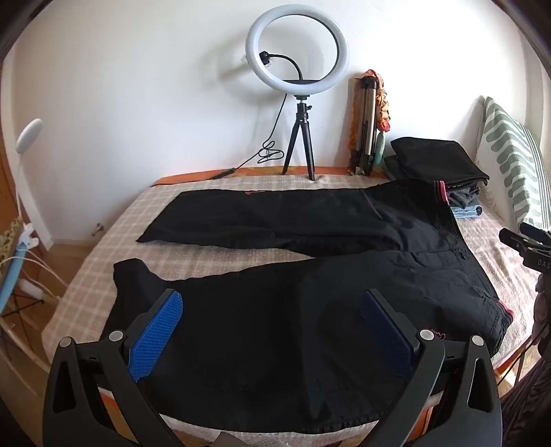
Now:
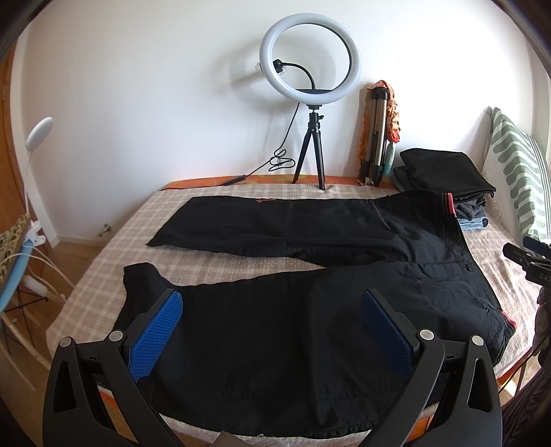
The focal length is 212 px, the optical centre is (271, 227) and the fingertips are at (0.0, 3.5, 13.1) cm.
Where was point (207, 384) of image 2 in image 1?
[199, 380]
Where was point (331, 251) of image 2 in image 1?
[321, 241]
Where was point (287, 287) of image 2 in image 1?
[277, 279]
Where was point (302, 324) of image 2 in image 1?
[292, 315]
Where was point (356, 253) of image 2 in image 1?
[347, 243]
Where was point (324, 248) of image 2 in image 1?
[314, 238]
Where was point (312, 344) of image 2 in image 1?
[302, 336]
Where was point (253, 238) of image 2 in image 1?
[242, 230]
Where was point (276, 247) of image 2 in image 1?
[265, 238]
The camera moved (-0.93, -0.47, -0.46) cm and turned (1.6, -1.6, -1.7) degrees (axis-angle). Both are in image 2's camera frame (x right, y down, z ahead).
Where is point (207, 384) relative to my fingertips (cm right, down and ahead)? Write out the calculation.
Same point in image 1: (199, 380)
Lens distortion: too large to triangulate
Estimated depth ≈ 17.0 cm
Right of the camera ≈ -6.7 cm
Down from the camera ≈ 16.5 cm
Offset = (right, down, depth) − fingertips = (-6.7, 16.5, 17.0) − (0.0, 3.5, 13.1) = (-6.7, 13.0, 3.9) cm
If I closed now, would that point be between the fingertips? no
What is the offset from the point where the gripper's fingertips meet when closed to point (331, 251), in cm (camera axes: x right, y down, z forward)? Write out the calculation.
Same point in image 1: (321, 241)
Lens distortion: small
With the camera's turn undone = (321, 241) rotated by (-1.6, 1.6, 1.7) degrees = (327, 249)
Disparity in x = 327 − 331 = -4 px, too small to triangulate
Estimated depth ≈ 32.4 cm
Right of the camera ≈ 9.3 cm
Down from the camera ≈ 3.8 cm
Offset = (right, down, depth) − fingertips = (9.3, 3.8, 32.4) − (0.0, 3.5, 13.1) = (9.3, 0.3, 19.3) cm
If I closed now, would that point be between the fingertips? no
